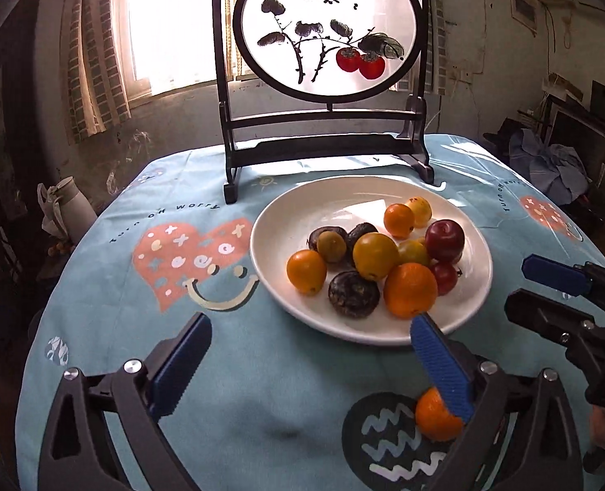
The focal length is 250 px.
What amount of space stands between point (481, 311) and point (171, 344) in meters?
0.257

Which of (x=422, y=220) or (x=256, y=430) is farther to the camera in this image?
(x=422, y=220)

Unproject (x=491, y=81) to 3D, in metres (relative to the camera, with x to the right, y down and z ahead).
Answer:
(0.978, -0.859, 0.817)

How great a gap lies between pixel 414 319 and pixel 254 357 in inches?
5.14

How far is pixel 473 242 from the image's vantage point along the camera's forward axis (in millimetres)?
237

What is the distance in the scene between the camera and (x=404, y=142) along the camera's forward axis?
0.424 meters

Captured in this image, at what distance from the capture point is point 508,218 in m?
0.297

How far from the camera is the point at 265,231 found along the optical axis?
270mm

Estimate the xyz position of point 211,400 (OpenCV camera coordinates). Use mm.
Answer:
(-69, 115, 153)

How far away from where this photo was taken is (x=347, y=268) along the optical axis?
0.237 metres

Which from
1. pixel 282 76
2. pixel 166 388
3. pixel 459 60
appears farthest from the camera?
pixel 459 60

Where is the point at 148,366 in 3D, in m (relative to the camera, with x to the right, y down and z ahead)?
(-0.055, 0.043, 0.069)

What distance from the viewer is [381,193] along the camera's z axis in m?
0.339

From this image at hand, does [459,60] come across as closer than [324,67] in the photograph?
No

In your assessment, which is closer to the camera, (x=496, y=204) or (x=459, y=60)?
(x=496, y=204)

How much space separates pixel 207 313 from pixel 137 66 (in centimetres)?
113.2

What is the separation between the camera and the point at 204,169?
1.510 feet

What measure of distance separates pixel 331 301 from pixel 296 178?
256mm

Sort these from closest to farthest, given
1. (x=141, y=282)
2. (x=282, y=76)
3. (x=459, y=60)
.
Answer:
(x=141, y=282) < (x=282, y=76) < (x=459, y=60)

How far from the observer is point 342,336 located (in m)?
0.162

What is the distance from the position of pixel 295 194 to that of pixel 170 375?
273mm

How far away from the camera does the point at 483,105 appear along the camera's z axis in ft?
2.968

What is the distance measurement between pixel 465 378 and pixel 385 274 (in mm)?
134
